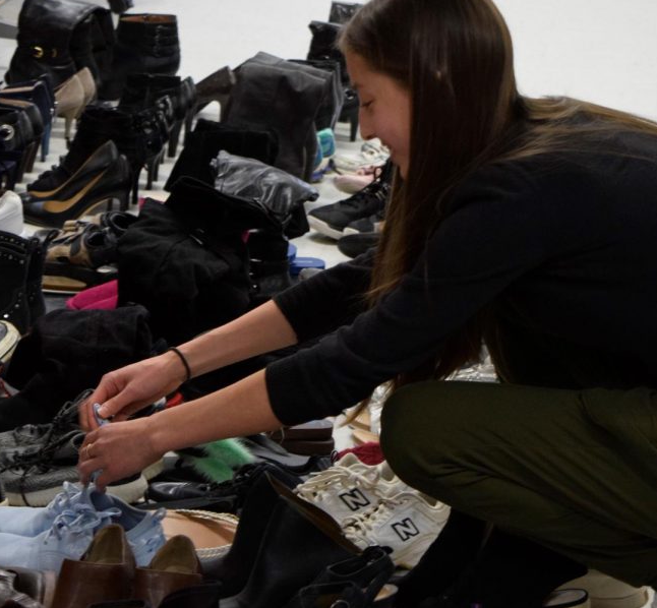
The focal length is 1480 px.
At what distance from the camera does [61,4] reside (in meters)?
4.74

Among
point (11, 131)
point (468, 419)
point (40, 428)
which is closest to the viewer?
point (468, 419)

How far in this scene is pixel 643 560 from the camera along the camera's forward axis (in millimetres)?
2074

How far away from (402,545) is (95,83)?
2.86 m

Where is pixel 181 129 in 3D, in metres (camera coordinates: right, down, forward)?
(-0.49, -0.58, 4.93)

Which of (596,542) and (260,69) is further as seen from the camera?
(260,69)

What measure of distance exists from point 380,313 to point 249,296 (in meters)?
1.25

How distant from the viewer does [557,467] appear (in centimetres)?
201

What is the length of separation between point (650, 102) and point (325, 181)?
197 centimetres

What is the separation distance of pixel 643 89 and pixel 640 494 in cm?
459

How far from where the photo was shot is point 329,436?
105 inches

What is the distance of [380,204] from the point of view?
165 inches

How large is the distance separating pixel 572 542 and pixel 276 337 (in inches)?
22.0

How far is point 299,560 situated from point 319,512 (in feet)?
0.29

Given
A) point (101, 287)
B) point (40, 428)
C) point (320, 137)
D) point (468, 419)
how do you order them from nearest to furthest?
point (468, 419) → point (40, 428) → point (101, 287) → point (320, 137)

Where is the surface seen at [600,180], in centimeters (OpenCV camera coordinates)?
(35, -16, 189)

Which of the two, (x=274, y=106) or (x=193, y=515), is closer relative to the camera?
(x=193, y=515)

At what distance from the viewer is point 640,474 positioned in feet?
6.57

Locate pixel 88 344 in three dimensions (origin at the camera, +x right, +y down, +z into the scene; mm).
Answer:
(-425, 71, 2633)

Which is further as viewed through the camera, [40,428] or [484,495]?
[40,428]

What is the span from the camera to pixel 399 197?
203 centimetres

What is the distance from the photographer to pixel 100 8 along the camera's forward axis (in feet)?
16.2

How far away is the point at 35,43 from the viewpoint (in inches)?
181
